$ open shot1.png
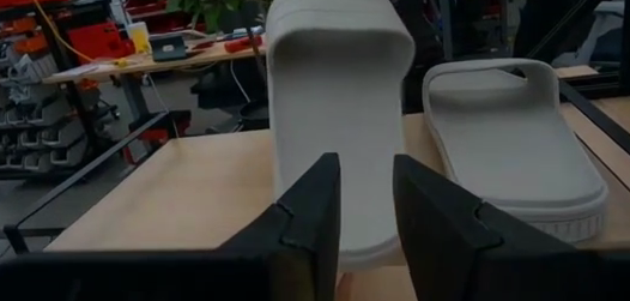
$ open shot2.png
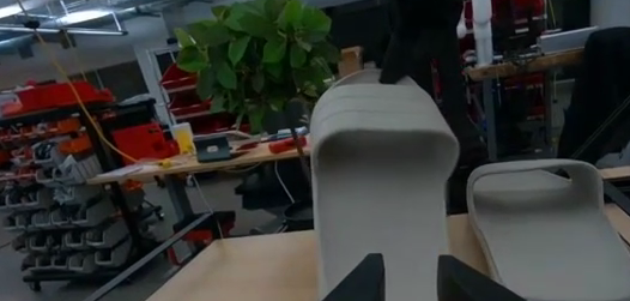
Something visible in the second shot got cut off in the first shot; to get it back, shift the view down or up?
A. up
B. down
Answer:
A
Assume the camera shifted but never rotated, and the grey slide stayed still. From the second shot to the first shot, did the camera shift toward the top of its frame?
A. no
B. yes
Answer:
A
